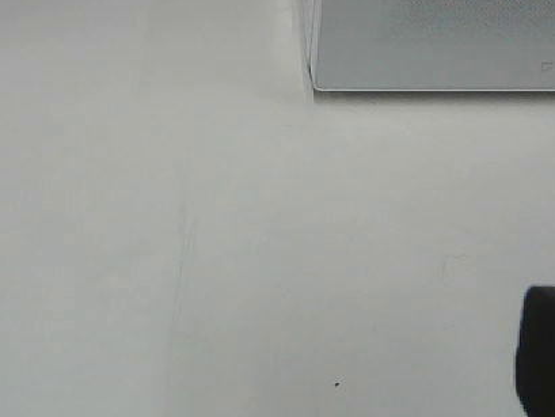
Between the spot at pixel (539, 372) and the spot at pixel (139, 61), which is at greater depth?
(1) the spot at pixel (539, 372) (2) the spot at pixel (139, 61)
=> (2) the spot at pixel (139, 61)
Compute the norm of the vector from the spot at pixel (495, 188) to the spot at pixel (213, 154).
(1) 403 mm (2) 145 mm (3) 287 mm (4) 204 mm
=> (4) 204 mm
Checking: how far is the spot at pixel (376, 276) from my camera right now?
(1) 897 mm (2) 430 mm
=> (2) 430 mm
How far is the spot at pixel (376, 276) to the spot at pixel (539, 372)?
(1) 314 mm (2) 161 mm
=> (1) 314 mm
